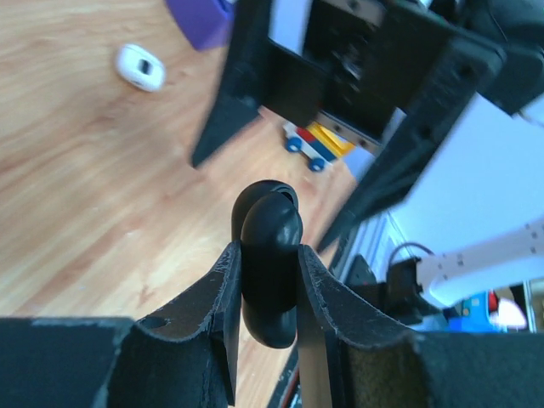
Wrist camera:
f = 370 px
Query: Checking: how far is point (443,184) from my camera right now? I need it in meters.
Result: About 0.778 meters
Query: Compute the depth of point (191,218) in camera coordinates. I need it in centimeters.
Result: About 43.1 centimeters
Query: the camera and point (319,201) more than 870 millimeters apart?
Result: Nope
